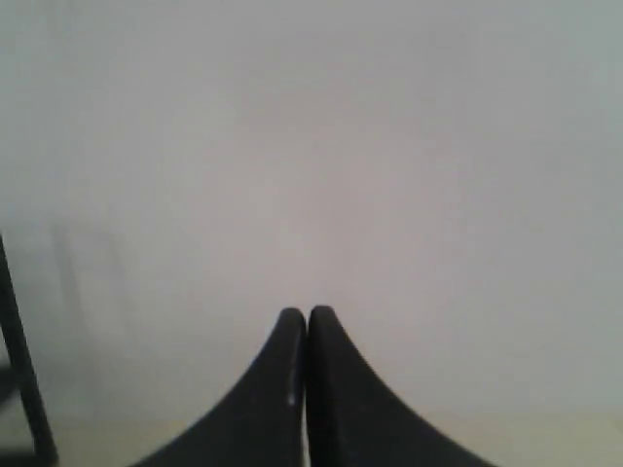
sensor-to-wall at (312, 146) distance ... 62.9 cm
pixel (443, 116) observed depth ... 60.9 cm
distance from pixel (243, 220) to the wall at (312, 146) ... 13.9 cm
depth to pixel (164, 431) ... 74.2 cm
